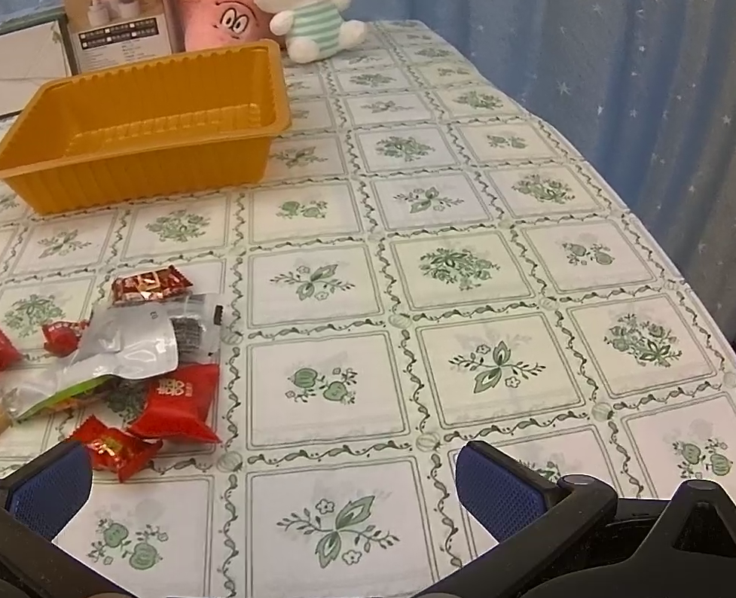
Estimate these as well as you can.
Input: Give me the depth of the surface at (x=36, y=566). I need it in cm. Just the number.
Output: 5.7
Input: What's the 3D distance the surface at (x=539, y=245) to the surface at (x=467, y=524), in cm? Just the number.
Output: 22.3
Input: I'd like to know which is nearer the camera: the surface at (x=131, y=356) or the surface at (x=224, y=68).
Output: surface at (x=131, y=356)
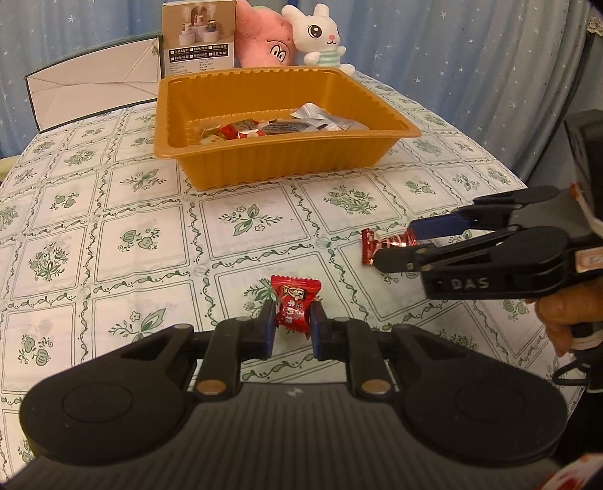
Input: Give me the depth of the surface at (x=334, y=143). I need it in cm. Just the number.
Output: 25.6
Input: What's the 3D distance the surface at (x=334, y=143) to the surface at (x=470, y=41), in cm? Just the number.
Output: 91.7
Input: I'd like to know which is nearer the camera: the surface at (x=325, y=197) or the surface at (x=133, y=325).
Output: surface at (x=133, y=325)
